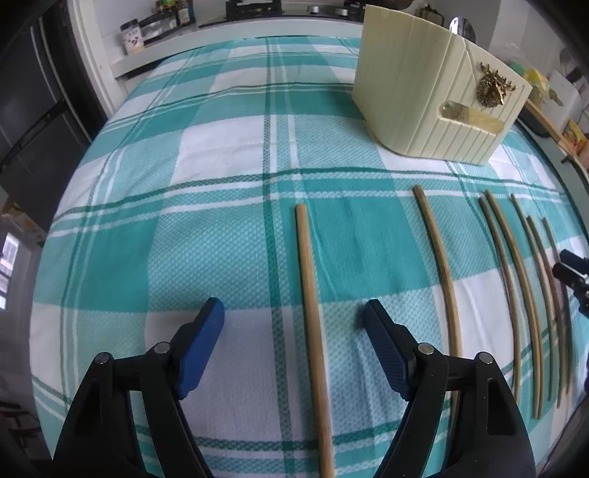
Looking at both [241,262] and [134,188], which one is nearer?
[241,262]

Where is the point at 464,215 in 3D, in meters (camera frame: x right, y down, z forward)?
(0.140, -0.023, 0.145)

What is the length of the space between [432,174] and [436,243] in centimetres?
7.2

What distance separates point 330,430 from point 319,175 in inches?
6.29

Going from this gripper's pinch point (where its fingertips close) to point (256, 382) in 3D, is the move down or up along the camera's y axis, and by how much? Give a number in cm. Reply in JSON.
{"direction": "down", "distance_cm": 3.4}

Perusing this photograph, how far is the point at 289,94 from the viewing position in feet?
0.712

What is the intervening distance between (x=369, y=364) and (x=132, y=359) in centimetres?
11.0

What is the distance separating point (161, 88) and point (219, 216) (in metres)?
0.313

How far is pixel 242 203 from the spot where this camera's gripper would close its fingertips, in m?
0.071

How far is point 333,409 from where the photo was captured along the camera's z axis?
0.090m

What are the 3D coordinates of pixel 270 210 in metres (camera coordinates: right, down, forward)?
(-0.014, -0.021, 0.143)

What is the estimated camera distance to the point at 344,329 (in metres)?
0.110

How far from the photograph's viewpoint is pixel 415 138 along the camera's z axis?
6.05 inches

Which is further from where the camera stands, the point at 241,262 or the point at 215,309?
the point at 241,262

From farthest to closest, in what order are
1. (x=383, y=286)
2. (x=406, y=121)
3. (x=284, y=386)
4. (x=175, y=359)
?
(x=406, y=121)
(x=383, y=286)
(x=284, y=386)
(x=175, y=359)

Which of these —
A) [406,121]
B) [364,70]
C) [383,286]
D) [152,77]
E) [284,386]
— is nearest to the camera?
[284,386]

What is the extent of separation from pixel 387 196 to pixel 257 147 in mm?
108

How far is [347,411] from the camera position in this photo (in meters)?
0.089

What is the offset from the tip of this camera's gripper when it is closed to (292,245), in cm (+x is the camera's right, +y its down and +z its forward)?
(0.0, -3.3, 0.1)

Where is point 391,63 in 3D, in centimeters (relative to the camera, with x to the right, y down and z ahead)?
(7.6, -13.9, 12.2)

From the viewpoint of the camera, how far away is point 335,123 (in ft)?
0.622

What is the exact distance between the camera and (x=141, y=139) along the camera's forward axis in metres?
0.187

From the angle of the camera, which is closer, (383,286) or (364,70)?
(383,286)

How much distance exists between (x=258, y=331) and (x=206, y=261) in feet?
0.165

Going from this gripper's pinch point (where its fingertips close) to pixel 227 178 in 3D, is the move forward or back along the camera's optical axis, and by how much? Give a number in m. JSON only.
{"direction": "forward", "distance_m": 0.025}

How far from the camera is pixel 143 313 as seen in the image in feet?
0.361

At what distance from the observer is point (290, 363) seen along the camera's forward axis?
0.335 feet
